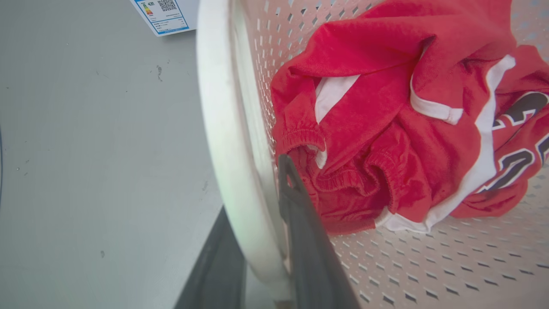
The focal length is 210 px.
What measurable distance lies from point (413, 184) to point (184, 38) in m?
0.361

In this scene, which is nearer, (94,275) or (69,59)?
(94,275)

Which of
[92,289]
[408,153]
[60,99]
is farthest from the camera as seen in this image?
[60,99]

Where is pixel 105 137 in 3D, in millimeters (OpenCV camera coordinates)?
(-254, -14, 309)

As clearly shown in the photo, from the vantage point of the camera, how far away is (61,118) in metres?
0.316

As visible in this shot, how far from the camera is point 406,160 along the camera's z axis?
0.181 meters

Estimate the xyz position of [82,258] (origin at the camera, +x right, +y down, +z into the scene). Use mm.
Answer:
(-274, 160, 286)

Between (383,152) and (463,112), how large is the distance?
0.240 feet

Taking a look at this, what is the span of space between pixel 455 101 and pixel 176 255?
0.359 metres

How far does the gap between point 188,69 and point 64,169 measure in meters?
0.244

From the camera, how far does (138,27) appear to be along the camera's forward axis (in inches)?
13.01

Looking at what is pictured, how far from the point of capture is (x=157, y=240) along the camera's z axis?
0.941 ft

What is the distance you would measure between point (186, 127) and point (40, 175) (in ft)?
0.807

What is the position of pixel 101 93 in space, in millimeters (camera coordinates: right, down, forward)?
(-270, -85, 319)

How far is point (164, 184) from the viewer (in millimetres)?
297

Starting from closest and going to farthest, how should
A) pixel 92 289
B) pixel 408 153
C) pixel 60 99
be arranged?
pixel 408 153 < pixel 92 289 < pixel 60 99

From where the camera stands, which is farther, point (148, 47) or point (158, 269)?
point (148, 47)

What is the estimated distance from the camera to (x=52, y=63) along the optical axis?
330 mm

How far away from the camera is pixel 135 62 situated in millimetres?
323

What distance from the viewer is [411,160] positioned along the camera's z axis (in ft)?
0.597

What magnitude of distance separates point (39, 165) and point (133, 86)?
0.195 metres

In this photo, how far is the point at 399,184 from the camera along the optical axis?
18.2 cm
